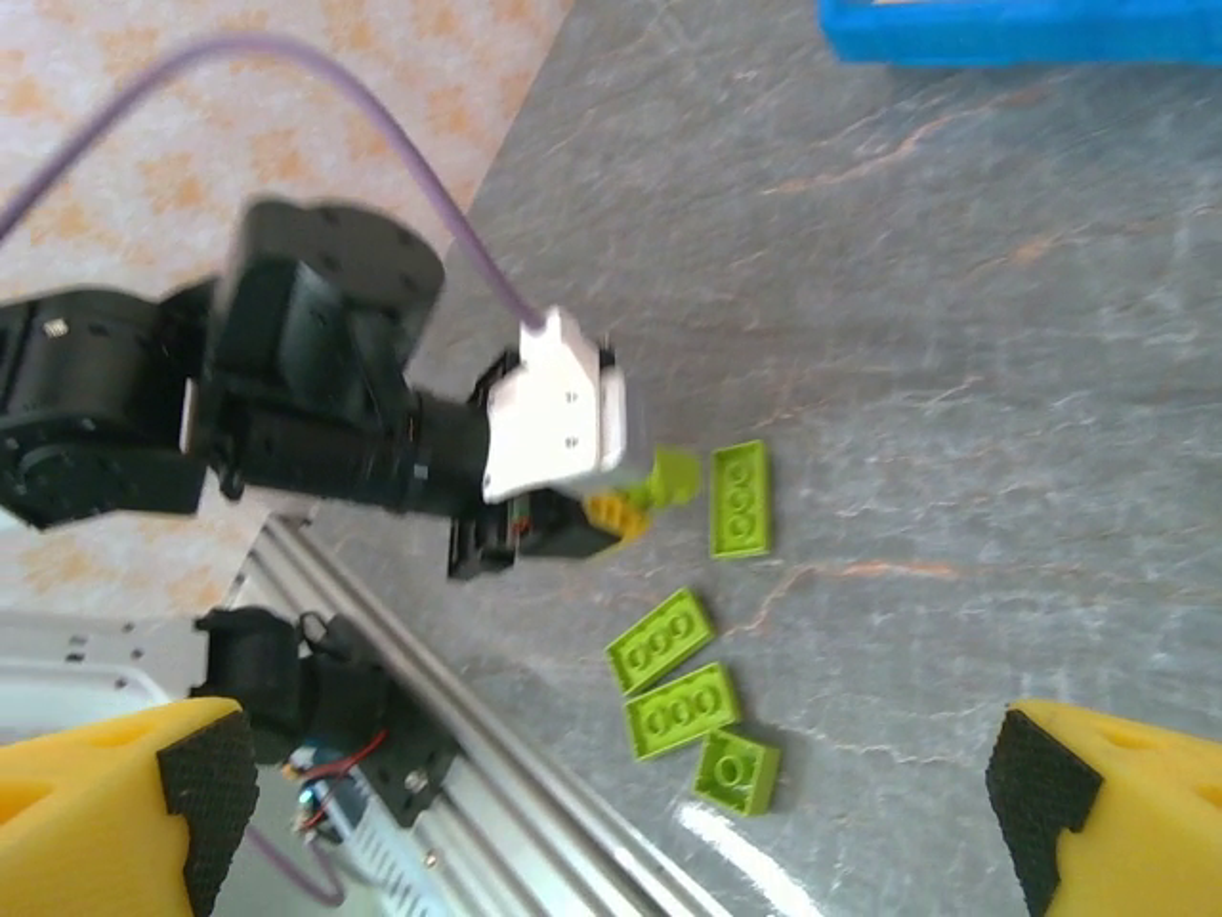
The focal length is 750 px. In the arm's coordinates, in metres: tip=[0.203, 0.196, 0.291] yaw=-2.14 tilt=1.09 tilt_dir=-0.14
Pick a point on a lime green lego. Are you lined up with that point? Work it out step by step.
Lime green lego: pixel (739, 501)
Going straight down, the gripper lands at: (1070, 803)
Error right in the picture ≈ -0.125 m
Error up in the picture ≈ 0.159 m
Picture right, in the arm's axes = (cos(yaw), sin(yaw)) = (cos(-2.14), sin(-2.14)) = (-0.539, -0.842)
Picture up, in the arm's axes = (-sin(yaw), cos(yaw)) = (0.842, -0.539)
Move = error right · picture right + error up · picture up = -0.125 · (-0.539, -0.842) + 0.159 · (0.842, -0.539) = (0.201, 0.020) m
Goal = tip + move = (0.203, 0.196) + (0.201, 0.020) = (0.404, 0.216) m
Distance to move = √(0.201² + 0.020²) = 0.202 m
Lined up (within 0.02 m)? 0.202 ≥ 0.02, so no
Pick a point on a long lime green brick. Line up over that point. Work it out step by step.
Long lime green brick: pixel (694, 705)
Going straight down, the gripper lands at: (1070, 803)
Error right in the picture ≈ -0.162 m
Error up in the picture ≈ 0.052 m
Picture right, in the arm's axes = (cos(yaw), sin(yaw)) = (cos(-2.14), sin(-2.14)) = (-0.539, -0.842)
Picture up, in the arm's axes = (-sin(yaw), cos(yaw)) = (0.842, -0.539)
Move = error right · picture right + error up · picture up = -0.162 · (-0.539, -0.842) + 0.052 · (0.842, -0.539) = (0.131, 0.108) m
Goal = tip + move = (0.203, 0.196) + (0.131, 0.108) = (0.334, 0.304) m
Distance to move = √(0.131² + 0.108²) = 0.170 m
Lined up already (within 0.02 m)? 0.170 ≥ 0.02, so no
